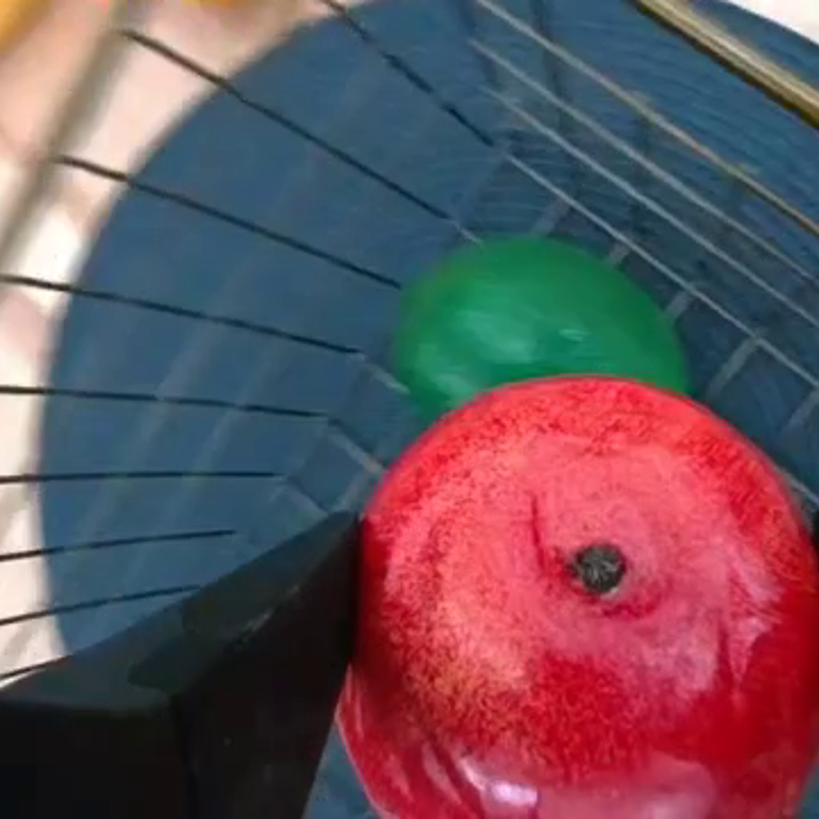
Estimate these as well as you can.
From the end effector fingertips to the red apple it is 0.022 m.
